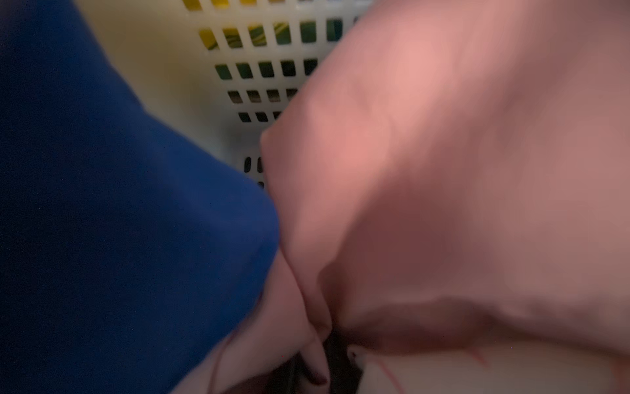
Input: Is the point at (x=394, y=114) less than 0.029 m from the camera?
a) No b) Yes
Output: a)
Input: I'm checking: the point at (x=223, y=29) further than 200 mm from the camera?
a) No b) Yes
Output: a)
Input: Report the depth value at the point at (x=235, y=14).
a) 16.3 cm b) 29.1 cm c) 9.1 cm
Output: c)
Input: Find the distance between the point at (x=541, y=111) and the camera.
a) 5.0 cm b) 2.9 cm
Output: a)
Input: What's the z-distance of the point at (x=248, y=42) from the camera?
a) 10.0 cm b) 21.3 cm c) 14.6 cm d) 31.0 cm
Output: a)
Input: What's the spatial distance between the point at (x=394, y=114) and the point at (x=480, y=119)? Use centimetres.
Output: 2.0 cm
